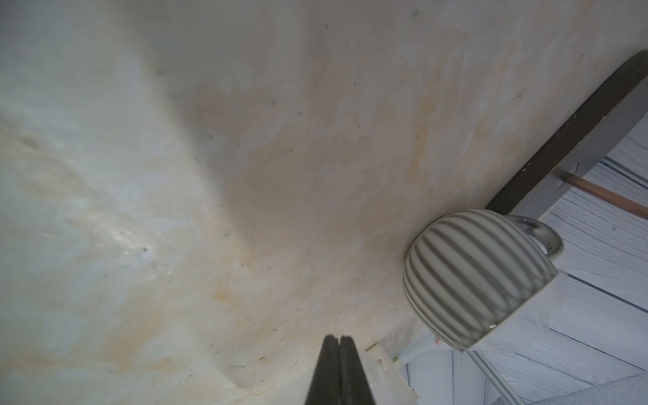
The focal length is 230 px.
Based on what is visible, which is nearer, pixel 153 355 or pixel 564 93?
pixel 153 355

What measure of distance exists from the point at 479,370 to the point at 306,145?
95.6 centimetres

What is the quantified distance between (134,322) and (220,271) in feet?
0.14

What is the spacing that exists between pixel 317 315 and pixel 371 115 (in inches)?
6.01

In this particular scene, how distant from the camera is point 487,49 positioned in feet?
0.34

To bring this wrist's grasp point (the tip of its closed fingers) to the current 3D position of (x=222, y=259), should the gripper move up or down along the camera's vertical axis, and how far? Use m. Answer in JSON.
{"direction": "up", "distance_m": 0.032}

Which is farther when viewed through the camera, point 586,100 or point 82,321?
point 586,100

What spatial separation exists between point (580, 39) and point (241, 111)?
192 mm

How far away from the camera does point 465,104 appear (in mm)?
118

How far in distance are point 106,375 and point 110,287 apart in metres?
0.06

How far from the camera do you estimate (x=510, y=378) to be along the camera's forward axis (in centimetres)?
68.7

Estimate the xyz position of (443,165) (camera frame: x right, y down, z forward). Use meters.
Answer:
(0.070, -0.029, 0.143)

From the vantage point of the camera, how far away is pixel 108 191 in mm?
66

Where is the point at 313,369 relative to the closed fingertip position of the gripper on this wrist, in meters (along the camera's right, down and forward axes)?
(-0.023, 0.126, 0.181)

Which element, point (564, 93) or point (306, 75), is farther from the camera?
point (564, 93)

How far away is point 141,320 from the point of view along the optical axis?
102mm

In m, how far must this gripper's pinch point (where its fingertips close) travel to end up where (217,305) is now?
0.07

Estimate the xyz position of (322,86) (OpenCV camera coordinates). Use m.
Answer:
(-0.003, -0.041, 0.077)

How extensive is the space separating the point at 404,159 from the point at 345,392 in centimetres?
10.0

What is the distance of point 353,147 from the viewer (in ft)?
0.33

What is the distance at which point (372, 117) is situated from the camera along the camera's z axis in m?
0.10

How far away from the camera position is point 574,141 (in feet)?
0.63

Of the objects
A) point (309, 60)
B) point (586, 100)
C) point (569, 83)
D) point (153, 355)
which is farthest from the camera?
point (586, 100)

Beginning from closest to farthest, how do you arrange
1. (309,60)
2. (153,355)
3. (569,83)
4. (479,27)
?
(309,60) < (479,27) < (153,355) < (569,83)

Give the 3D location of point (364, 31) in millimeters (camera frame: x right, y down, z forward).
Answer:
(11, -55, 73)

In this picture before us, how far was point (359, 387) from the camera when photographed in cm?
6.6

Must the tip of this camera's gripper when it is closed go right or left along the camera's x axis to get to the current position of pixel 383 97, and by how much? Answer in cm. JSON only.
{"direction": "right", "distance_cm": 2.1}
